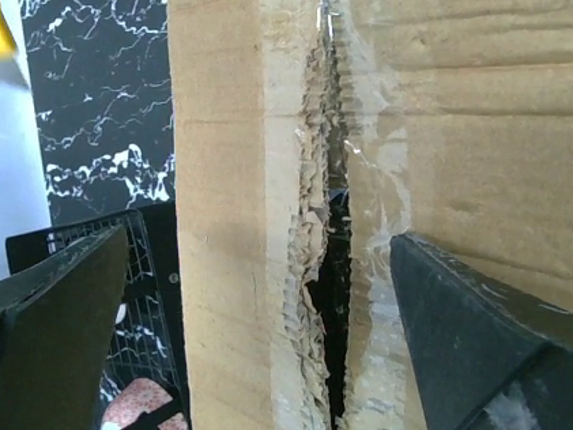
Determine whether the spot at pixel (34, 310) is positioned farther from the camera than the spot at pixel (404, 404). nope
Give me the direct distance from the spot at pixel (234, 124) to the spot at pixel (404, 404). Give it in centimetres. approximately 10cm
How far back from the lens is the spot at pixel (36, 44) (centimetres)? approximately 61cm
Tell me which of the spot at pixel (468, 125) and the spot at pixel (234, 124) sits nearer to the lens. the spot at pixel (468, 125)
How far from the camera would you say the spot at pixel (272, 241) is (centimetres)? approximately 17cm
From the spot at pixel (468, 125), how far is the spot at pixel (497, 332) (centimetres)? approximately 6cm
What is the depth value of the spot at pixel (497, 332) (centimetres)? approximately 9cm
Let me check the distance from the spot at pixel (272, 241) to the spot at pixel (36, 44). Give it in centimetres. approximately 57cm
